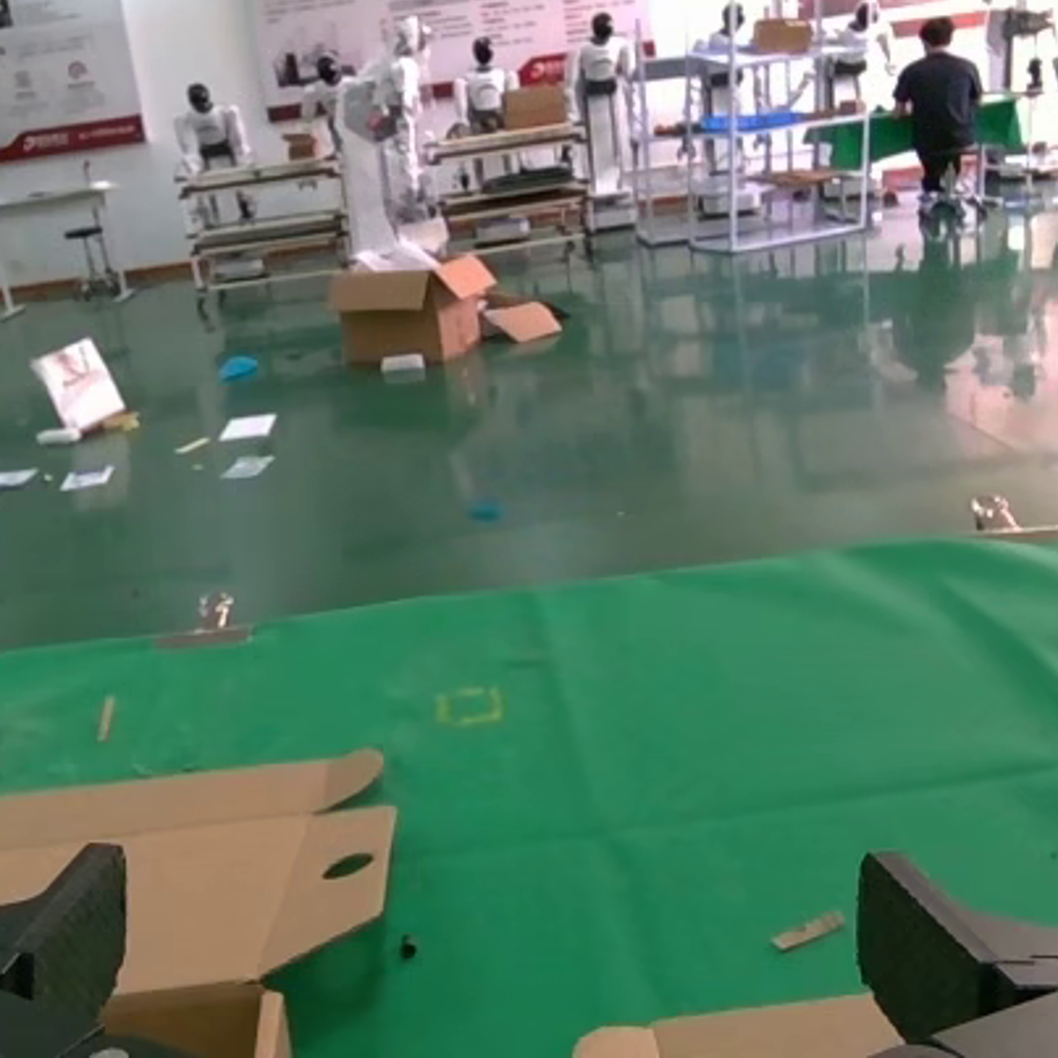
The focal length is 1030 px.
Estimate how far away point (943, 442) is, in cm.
320.0
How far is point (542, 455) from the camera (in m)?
3.52
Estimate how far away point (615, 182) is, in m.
6.77
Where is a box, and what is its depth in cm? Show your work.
Location: (400, 311)
Edge pixels: (342, 322), (478, 306)
Apparent size = sqrt((478 - 342)**2 + (322 - 306)**2) = 137 px
Physical size ~ 61.5 cm
Distance from the camera = focal length * physical size / apparent size = 1030 * 61.5 / 137 = 462.4 cm
